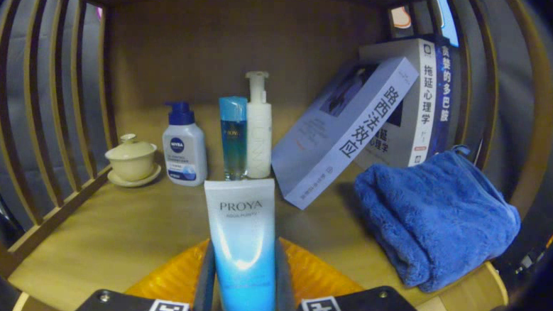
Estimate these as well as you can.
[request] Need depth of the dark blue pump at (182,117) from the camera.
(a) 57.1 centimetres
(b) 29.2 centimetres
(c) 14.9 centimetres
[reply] (b)
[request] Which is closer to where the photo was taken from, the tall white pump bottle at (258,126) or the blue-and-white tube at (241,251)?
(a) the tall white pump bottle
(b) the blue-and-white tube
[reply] (b)
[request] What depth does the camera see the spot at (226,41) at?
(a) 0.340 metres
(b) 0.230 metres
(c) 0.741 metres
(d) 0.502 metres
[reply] (a)
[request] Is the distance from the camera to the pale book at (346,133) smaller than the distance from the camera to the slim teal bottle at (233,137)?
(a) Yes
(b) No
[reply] (a)
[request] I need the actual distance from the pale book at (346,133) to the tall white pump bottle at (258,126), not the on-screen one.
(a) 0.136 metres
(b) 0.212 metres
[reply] (a)
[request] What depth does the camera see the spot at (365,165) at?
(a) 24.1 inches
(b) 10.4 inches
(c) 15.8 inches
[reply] (c)
